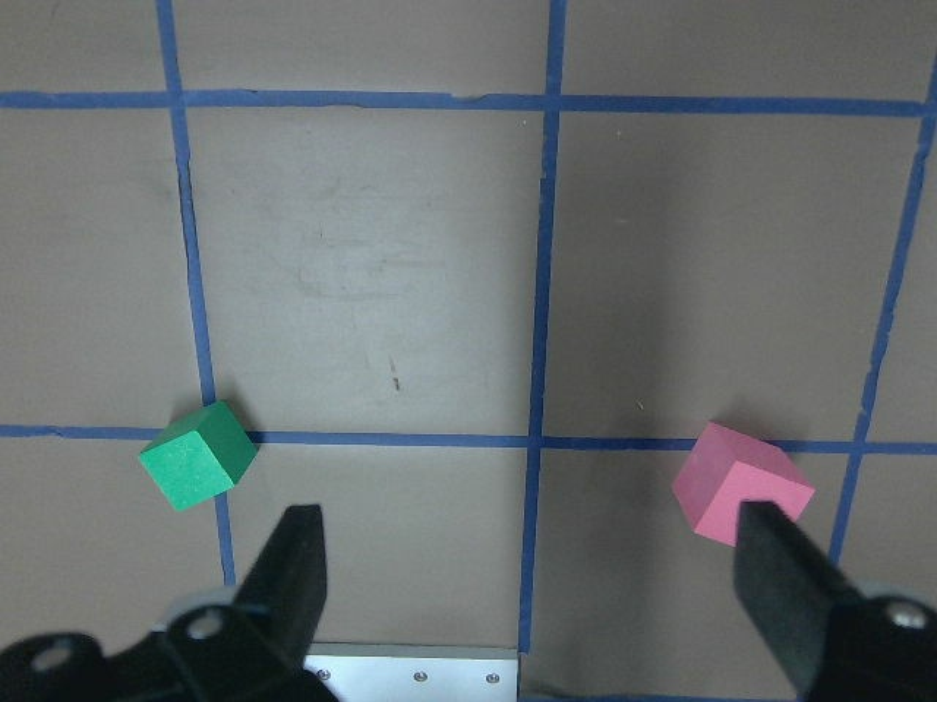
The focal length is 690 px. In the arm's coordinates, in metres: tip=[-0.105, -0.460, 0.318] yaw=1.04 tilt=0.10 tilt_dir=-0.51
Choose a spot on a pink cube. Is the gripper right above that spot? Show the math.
Pink cube: at (729, 468)
Where the gripper would land: (506, 262)
Gap right in the picture ≈ 0.145 m
Gap up in the picture ≈ -0.128 m
Picture right, in the arm's axes = (cos(yaw), sin(yaw)) = (cos(1.04), sin(1.04)) = (0.506, 0.862)
Picture up, in the arm's axes = (-sin(yaw), cos(yaw)) = (-0.862, 0.506)
Move = gap right · picture right + gap up · picture up = 0.145 · (0.506, 0.862) + (-0.128) · (-0.862, 0.506) = (0.184, 0.060) m
Target = tip + move = (-0.105, -0.460) + (0.184, 0.060) = (0.079, -0.400) m
Distance to move = √(0.184² + 0.060²) = 0.194 m
Lined up (within 0.02 m)? 0.194 ≥ 0.02, so no
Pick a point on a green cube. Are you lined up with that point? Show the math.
Green cube: at (199, 457)
Where the gripper would land: (506, 262)
Gap right in the picture ≈ -0.205 m
Gap up in the picture ≈ -0.118 m
Picture right, in the arm's axes = (cos(yaw), sin(yaw)) = (cos(1.04), sin(1.04)) = (0.506, 0.862)
Picture up, in the arm's axes = (-sin(yaw), cos(yaw)) = (-0.862, 0.506)
Move = gap right · picture right + gap up · picture up = -0.205 · (0.506, 0.862) + (-0.118) · (-0.862, 0.506) = (-0.002, -0.236) m
Target = tip + move = (-0.105, -0.460) + (-0.002, -0.236) = (-0.107, -0.696) m
Distance to move = √((-0.002)² + (-0.236)²) = 0.236 m
Lined up (within 0.02 m)? 0.236 ≥ 0.02, so no
